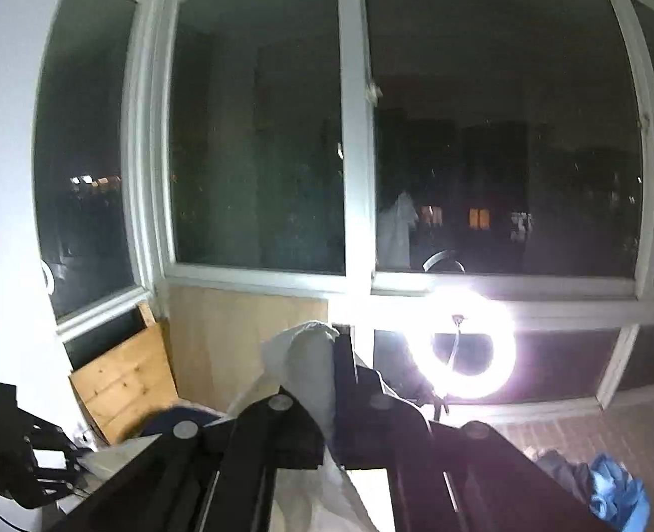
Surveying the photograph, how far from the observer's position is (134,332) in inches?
33.71

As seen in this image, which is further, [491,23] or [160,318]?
[160,318]

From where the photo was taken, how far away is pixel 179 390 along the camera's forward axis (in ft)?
3.137

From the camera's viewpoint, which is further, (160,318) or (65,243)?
(160,318)

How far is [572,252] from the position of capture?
630 millimetres

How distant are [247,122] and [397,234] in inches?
19.78

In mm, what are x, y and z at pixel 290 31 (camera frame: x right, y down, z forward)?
(-101, -637, 659)

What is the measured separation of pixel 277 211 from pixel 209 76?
48.5cm

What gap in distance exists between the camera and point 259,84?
723mm

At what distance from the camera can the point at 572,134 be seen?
0.549 meters

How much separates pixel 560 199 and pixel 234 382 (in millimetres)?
1052

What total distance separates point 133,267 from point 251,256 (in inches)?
17.24

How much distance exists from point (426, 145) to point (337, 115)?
22.8cm

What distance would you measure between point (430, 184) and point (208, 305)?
68.5 centimetres

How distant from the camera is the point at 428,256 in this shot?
0.755 metres

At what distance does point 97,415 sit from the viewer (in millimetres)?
625

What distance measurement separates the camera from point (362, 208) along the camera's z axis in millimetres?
691

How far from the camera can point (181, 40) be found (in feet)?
2.469

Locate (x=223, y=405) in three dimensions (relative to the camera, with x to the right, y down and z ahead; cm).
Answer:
(-33.9, 45.7, 90.0)

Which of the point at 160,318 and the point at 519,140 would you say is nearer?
the point at 519,140

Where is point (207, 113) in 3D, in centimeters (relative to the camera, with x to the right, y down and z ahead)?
(-35.5, -44.9, 78.7)
